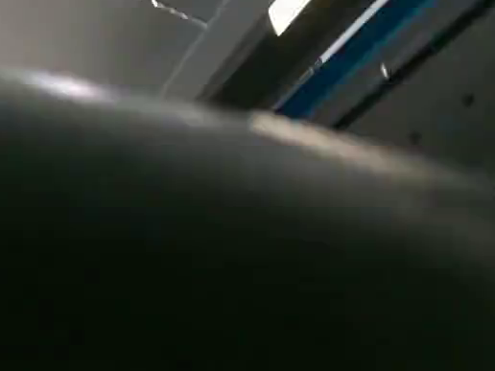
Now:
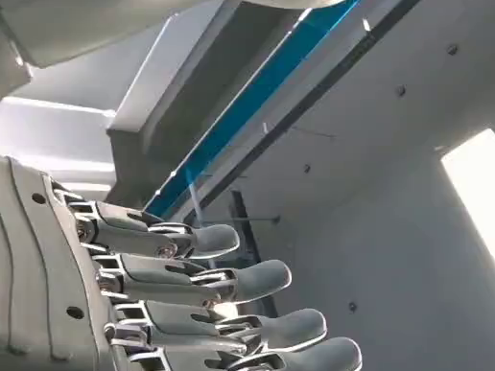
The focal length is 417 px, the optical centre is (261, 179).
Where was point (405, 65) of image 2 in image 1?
[420, 113]
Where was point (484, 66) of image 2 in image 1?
out of view
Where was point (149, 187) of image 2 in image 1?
hidden
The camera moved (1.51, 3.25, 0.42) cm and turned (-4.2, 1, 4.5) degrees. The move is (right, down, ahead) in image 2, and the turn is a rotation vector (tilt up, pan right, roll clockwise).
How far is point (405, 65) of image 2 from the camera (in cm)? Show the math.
Same point in image 1: (420, 113)
Lens distortion: small
Corrected for the turn = (420, 113) rotated by (4.2, -1, -4.5) degrees = (407, 70)
Shift in y = 70 - 65 = 5 px, too small to triangulate
Depth by eye ~ 268.1 cm
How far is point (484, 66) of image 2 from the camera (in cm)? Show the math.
Same point in image 1: out of view, so can't triangulate
Depth by eye ~ 235.9 cm
